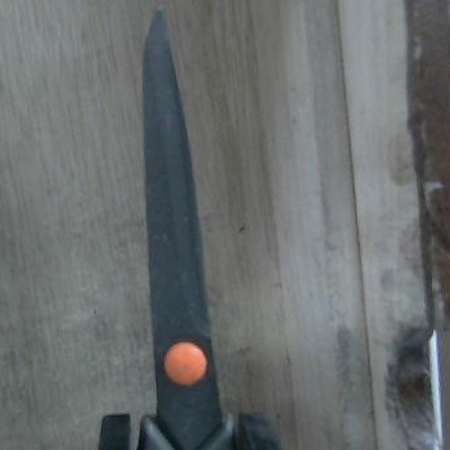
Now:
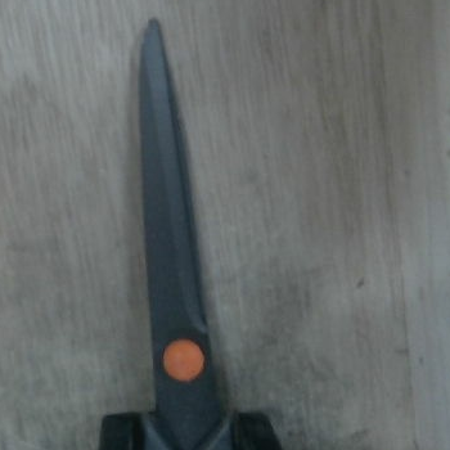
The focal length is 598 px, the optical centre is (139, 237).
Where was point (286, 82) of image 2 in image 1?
[181, 69]
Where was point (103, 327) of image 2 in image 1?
[36, 258]
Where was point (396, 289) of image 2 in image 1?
[270, 234]
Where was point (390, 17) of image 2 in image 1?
[259, 20]
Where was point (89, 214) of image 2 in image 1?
[26, 167]
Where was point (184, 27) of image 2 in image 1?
[101, 24]
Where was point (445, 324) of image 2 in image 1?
[299, 254]
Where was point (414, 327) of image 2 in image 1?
[283, 262]
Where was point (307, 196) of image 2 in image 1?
[199, 158]
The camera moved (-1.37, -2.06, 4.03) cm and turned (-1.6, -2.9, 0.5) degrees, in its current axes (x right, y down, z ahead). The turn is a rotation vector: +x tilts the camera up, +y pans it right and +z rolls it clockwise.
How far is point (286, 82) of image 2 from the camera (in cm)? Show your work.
In image 1: (181, 69)
Lens distortion: small
With the camera's turn undone = (181, 69) rotated by (1.6, 2.9, -0.5) degrees = (210, 49)
Parallax in x = 210 - 286 = -76 px
Pixels from centre = 210 - 139 = 71 px
Depth = (focal length * move right - pixels from centre * move ahead) / parallax = (598 * (-1.37) - 71 * 4.03) / (-76) = (-819.26 - 286.13) / (-76) = -1105.39 / (-76) = 14.5 cm
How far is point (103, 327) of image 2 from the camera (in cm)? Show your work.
In image 1: (36, 258)
Lens distortion: small
With the camera's turn undone = (36, 258) rotated by (1.6, 2.9, -0.5) degrees = (67, 242)
Parallax in y = 242 - 327 = -85 px
Pixels from centre = 242 - 237 = 5 px
Depth = (focal length * move down - pixels from centre * move ahead) / parallax = (598 * (-2.06) - 5 * 4.03) / (-85) = (-1231.88 - 20.15) / (-85) = -1252.03 / (-85) = 14.7 cm
